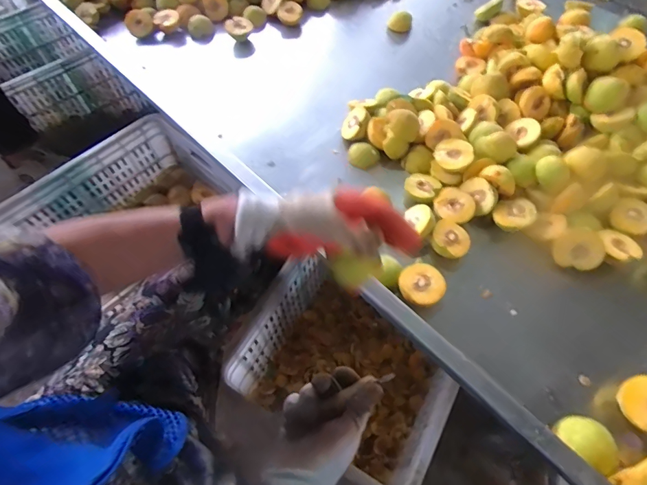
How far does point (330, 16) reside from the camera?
97.3 centimetres

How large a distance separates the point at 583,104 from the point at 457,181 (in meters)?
0.271

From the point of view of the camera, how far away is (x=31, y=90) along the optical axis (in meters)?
1.133

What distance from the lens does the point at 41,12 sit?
50.87 inches

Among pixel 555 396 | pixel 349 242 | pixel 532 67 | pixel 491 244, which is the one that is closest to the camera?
pixel 349 242

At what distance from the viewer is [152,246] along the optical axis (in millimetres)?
406

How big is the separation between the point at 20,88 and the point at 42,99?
0.199 ft

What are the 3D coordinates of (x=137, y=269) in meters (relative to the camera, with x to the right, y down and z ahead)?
(-0.195, 0.029, 0.413)

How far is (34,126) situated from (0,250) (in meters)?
1.162

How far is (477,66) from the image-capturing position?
0.818 m

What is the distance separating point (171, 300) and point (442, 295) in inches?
14.19

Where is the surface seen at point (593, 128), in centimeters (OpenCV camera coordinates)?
(47.9, -20.3, 69.8)

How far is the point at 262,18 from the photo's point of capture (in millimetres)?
952

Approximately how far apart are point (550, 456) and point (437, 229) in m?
0.308

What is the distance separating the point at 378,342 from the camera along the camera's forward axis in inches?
36.90

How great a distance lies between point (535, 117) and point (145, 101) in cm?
130.9

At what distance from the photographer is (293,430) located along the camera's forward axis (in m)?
0.423

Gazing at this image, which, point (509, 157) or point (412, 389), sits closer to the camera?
point (509, 157)

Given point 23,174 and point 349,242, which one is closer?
point 349,242

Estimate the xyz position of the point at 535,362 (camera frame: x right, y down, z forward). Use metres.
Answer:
(0.276, 0.156, 0.512)

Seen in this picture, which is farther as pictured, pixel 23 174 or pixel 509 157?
pixel 23 174

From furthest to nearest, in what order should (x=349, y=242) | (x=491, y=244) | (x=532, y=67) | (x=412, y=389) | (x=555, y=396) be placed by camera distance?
(x=412, y=389) → (x=532, y=67) → (x=491, y=244) → (x=555, y=396) → (x=349, y=242)

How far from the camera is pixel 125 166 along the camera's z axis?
1.000 metres
